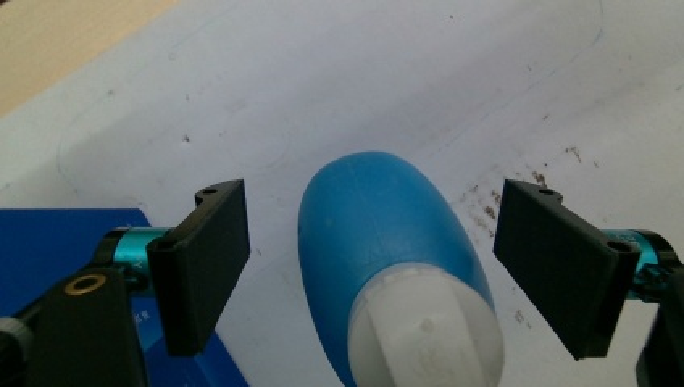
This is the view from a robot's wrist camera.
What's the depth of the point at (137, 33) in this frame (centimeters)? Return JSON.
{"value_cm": 26.6}

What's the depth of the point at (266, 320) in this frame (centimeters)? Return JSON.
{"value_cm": 26.0}

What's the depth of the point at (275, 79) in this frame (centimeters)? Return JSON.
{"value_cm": 26.4}

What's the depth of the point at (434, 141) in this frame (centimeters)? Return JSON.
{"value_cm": 26.1}

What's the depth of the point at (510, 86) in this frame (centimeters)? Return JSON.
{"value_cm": 26.2}

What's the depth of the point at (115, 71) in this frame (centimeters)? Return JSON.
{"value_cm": 26.5}

